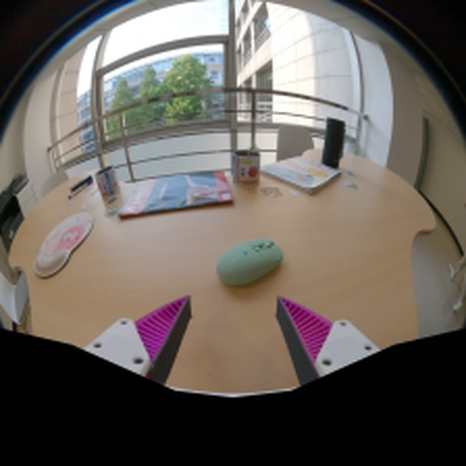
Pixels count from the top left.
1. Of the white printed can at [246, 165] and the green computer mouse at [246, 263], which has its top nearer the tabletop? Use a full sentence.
Of the white printed can at [246, 165] and the green computer mouse at [246, 263], the green computer mouse is less tall.
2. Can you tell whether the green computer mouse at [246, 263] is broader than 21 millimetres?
yes
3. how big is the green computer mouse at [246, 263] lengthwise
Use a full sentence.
Lengthwise, the green computer mouse at [246, 263] comes in at around 88 millimetres.
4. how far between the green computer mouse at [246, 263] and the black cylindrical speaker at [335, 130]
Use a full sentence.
distance from the green computer mouse at [246, 263] to the black cylindrical speaker at [335, 130] is roughly 655 millimetres
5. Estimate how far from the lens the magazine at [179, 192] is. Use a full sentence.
Along the camera's viewing axis, the magazine at [179, 192] is 440 millimetres out.
